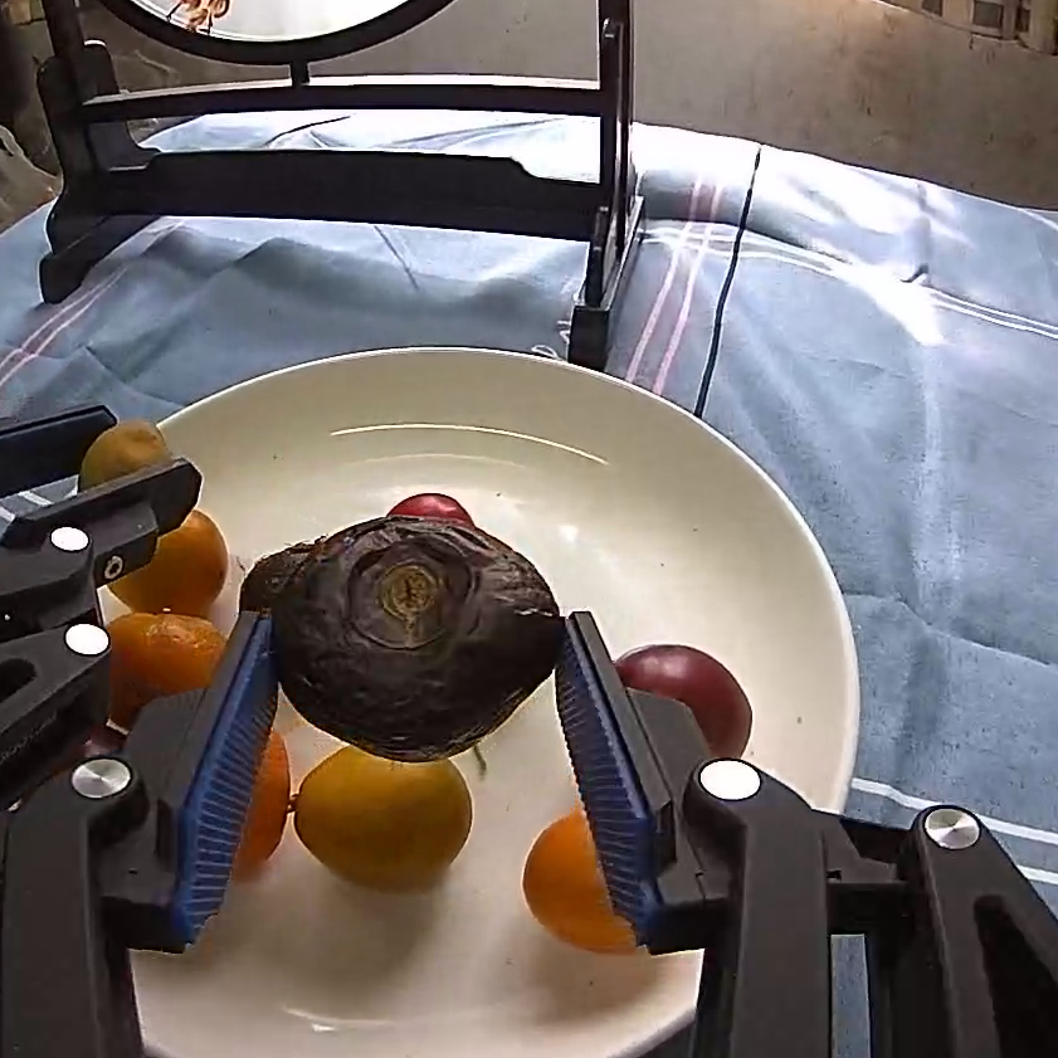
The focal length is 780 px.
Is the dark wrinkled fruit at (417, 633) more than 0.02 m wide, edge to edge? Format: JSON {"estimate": true}
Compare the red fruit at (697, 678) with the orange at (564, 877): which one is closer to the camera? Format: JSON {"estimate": "orange"}
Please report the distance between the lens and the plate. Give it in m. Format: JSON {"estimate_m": 0.150}
